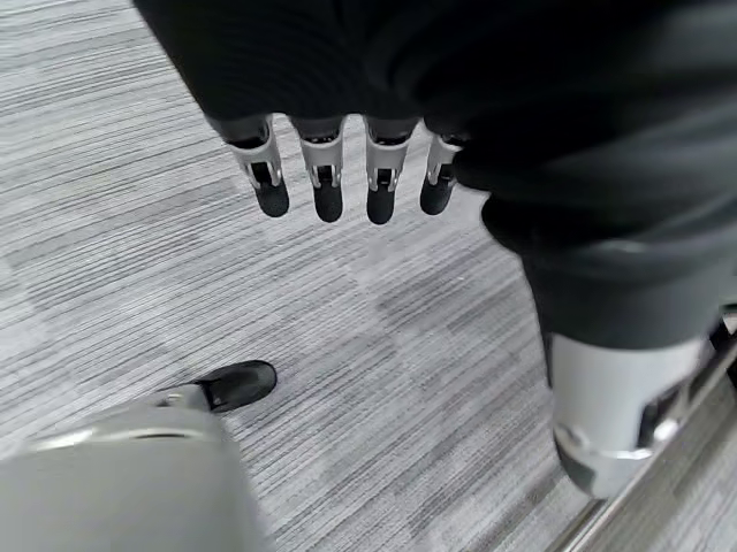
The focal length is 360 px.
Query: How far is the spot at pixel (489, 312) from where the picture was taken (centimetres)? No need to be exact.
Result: Roughly 77 cm.
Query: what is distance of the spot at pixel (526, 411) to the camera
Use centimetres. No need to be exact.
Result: Roughly 75 cm.
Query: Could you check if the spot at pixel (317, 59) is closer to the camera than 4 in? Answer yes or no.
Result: Yes.
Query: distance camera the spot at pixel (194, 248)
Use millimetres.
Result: Roughly 595 mm.
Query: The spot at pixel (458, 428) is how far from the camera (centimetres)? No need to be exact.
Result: Roughly 69 cm.
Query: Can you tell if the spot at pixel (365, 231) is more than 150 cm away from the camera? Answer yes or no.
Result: No.
